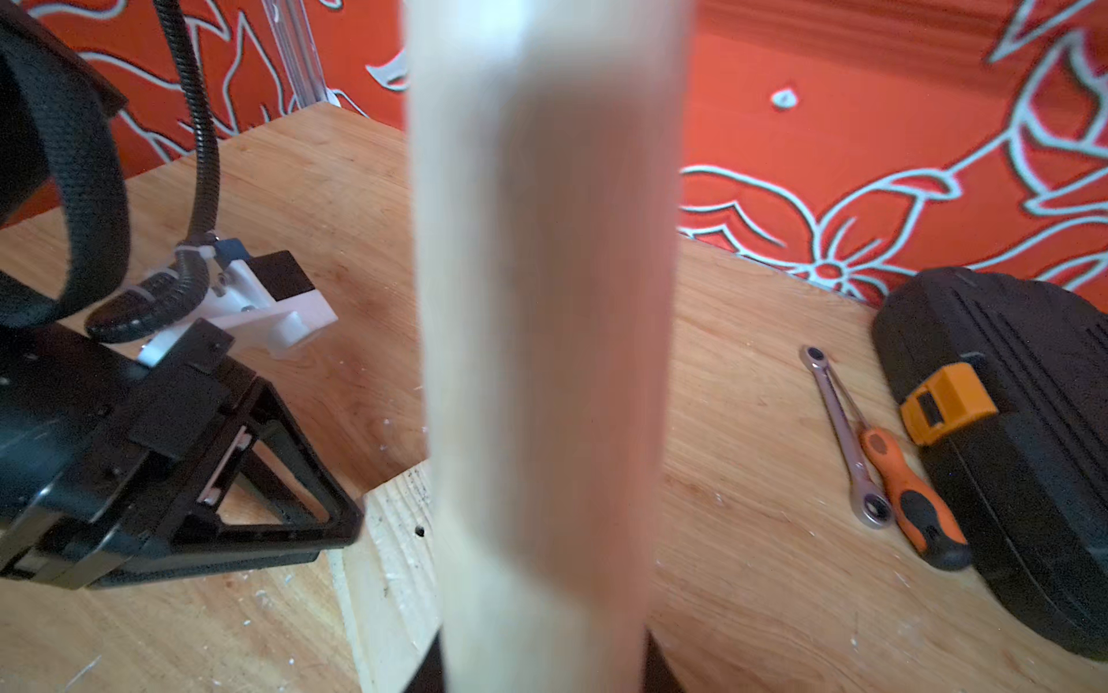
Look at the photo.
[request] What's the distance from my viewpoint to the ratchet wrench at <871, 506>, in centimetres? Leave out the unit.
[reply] 26.0
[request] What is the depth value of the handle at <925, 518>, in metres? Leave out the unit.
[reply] 0.238
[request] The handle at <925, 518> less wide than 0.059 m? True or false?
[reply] True
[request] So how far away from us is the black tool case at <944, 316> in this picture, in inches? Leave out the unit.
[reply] 11.4
